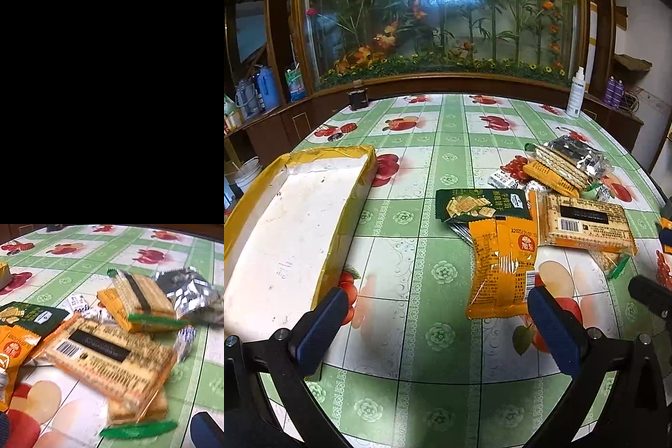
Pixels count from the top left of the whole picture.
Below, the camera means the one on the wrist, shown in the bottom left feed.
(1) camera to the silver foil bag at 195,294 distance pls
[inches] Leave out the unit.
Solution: 8.7
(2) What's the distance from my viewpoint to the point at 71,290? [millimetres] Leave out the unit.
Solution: 328
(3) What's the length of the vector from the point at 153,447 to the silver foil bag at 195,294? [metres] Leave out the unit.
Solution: 0.160
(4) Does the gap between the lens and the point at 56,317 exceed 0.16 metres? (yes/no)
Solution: yes
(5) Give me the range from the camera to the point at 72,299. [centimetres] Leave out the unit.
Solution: 28.0
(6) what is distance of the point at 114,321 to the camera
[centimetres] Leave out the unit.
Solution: 25.1
